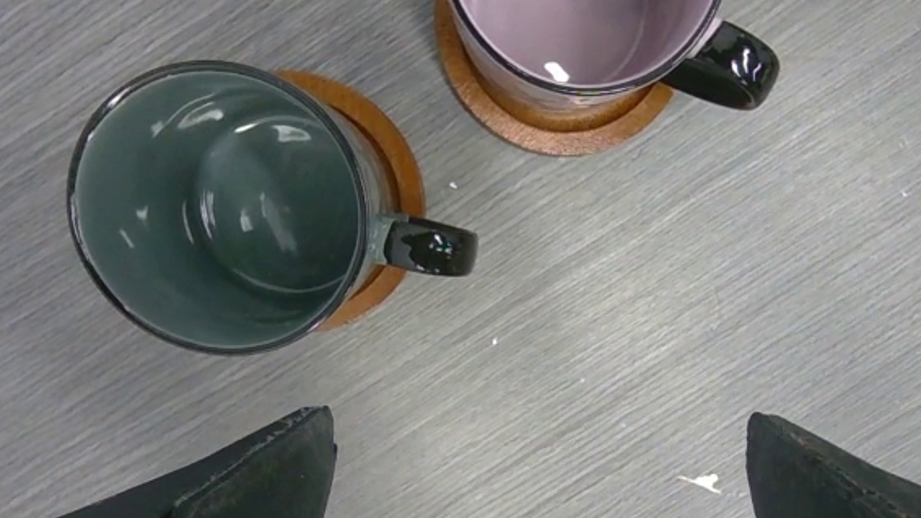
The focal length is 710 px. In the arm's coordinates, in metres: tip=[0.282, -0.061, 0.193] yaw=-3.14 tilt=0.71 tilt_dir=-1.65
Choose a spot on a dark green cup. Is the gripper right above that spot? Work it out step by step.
Dark green cup: at (225, 204)
Where the gripper would land: (516, 312)
Gap right in the image ≈ -0.121 m
Gap up in the image ≈ 0.049 m
Image right, in the arm's axes = (cos(yaw), sin(yaw)) = (cos(-3.14), sin(-3.14)) = (-1.000, -0.002)
Image up, in the arm's axes = (-sin(yaw), cos(yaw)) = (0.002, -1.000)
Move = gap right × image right + gap up × image up = -0.121 × (-1.000, -0.002) + 0.049 × (0.002, -1.000) = (0.121, -0.049) m
Target = tip + move = (0.282, -0.061) + (0.121, -0.049) = (0.403, -0.110) m
Length of the move = √(0.121² + (-0.049)²) = 0.131 m
Lined up (within 0.02 m)? 0.131 ≥ 0.02, so no
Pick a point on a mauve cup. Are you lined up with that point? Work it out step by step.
Mauve cup: at (586, 0)
Where the gripper would land: (516, 312)
Gap right in the image ≈ 0.030 m
Gap up in the image ≈ 0.132 m
Image right, in the arm's axes = (cos(yaw), sin(yaw)) = (cos(-3.14), sin(-3.14)) = (-1.000, -0.002)
Image up, in the arm's axes = (-sin(yaw), cos(yaw)) = (0.002, -1.000)
Move = gap right × image right + gap up × image up = 0.030 × (-1.000, -0.002) + 0.132 × (0.002, -1.000) = (-0.030, -0.132) m
Target = tip + move = (0.282, -0.061) + (-0.030, -0.132) = (0.252, -0.193) m
Length of the move = √((-0.030)² + (-0.132)²) = 0.135 m
Lined up (within 0.02 m)? 0.135 ≥ 0.02, so no
